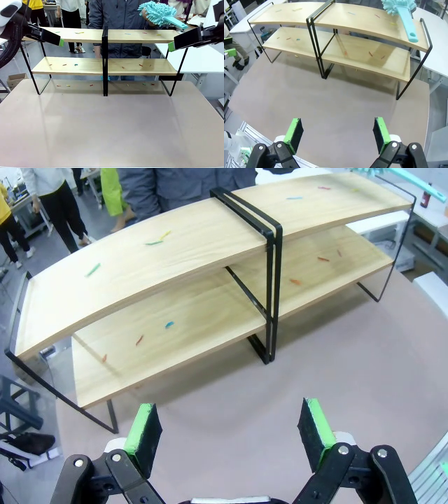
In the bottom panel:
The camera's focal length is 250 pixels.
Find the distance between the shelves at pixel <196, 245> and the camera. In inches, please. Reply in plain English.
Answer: Seen from the camera, the shelves at pixel <196, 245> lies at a depth of 13.6 inches.
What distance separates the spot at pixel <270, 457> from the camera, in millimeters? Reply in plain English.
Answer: The spot at pixel <270, 457> has a depth from the camera of 481 millimeters.
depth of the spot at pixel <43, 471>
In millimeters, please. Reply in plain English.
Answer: The distance between the lens and the spot at pixel <43, 471> is 1115 millimeters.
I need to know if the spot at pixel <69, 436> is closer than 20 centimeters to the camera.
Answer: Nope.
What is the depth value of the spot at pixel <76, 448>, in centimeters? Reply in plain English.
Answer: In camera coordinates, the spot at pixel <76, 448> has a depth of 52.4 centimeters.
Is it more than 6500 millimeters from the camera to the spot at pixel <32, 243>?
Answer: Nope.
